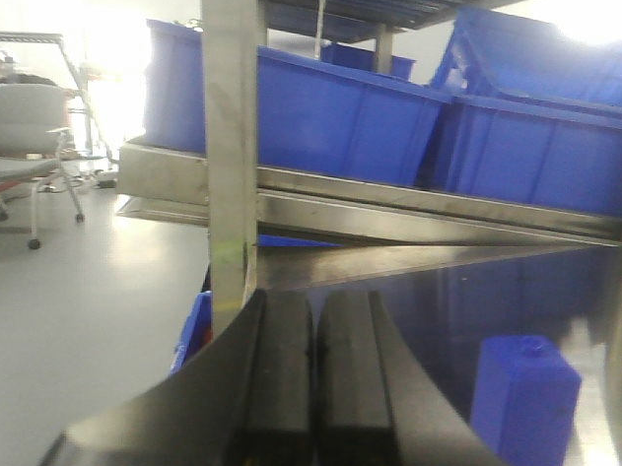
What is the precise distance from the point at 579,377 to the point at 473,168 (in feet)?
1.60

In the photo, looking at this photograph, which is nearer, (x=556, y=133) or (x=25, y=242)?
(x=556, y=133)

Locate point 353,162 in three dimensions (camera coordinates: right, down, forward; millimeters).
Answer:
(67, -111, 761)

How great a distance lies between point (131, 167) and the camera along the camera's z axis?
2.097 feet

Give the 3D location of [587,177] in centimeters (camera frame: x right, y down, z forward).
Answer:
(42.1, -8.5, 75.8)

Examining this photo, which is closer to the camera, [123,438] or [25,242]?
[123,438]

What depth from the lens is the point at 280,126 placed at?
0.71 m

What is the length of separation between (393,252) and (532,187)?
0.27m

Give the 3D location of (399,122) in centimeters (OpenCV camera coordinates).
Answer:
(13.8, -17.1, 75.5)

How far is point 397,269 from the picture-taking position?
23.68 inches

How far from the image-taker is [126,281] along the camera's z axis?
2073 millimetres

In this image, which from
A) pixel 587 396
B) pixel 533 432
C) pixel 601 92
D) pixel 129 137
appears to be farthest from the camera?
pixel 601 92

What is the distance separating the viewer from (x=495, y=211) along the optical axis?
2.388 ft

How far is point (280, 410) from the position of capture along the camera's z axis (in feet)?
0.25

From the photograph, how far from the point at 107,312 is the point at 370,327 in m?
1.91

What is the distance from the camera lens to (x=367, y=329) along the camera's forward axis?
0.10 m

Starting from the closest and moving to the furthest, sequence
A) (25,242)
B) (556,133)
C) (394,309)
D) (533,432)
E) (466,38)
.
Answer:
1. (533,432)
2. (394,309)
3. (556,133)
4. (466,38)
5. (25,242)

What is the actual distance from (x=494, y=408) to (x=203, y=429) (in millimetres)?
275

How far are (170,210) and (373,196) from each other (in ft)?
0.94

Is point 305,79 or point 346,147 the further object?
point 346,147

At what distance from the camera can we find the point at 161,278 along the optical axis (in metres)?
2.11

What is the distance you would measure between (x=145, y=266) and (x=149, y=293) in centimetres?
27.1

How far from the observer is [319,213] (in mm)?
654
